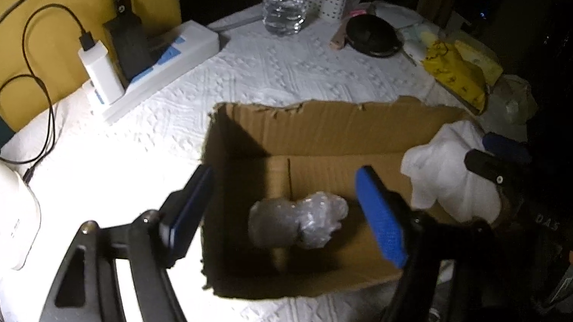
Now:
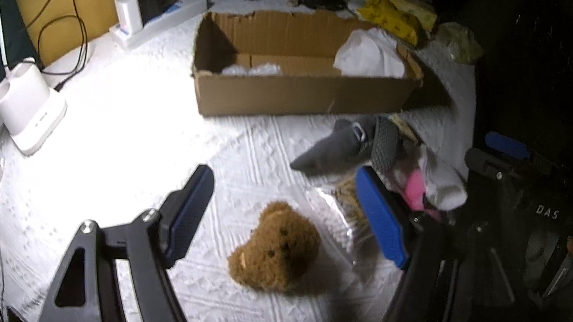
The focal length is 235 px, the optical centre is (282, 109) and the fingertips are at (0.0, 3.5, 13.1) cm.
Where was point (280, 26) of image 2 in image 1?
[338, 123]
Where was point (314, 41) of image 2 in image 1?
[383, 137]
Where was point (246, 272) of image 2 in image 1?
out of view
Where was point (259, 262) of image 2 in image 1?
out of view
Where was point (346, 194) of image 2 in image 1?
out of view
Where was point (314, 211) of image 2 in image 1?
out of view
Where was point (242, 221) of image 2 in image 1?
out of view
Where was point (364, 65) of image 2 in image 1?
[444, 179]
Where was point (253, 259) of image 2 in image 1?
out of view
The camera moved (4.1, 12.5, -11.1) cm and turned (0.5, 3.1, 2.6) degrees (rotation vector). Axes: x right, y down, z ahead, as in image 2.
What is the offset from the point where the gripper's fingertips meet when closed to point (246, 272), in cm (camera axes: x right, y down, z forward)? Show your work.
Match in image 1: out of view, so can't triangulate
Depth by eye ≈ 13.2 cm
Right of the camera ≈ -2.5 cm
Down from the camera ≈ 11.3 cm
From the fingertips = (right, down, depth) - fingertips = (-2.5, 11.3, 13.2) - (0.0, 3.5, 13.1) = (-2.5, 7.8, 0.1) cm
If I closed now, would that point be between the fingertips? no
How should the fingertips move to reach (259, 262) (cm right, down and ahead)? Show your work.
Match in image 1: out of view, so can't triangulate
Depth by eye ≈ 13.6 cm
Right of the camera ≈ -1.6 cm
Down from the camera ≈ 10.5 cm
From the fingertips = (right, down, depth) - fingertips = (-1.6, 10.5, 13.6) - (0.0, 3.5, 13.1) = (-1.6, 7.0, 0.5) cm
If I closed now, would that point be between the fingertips? no
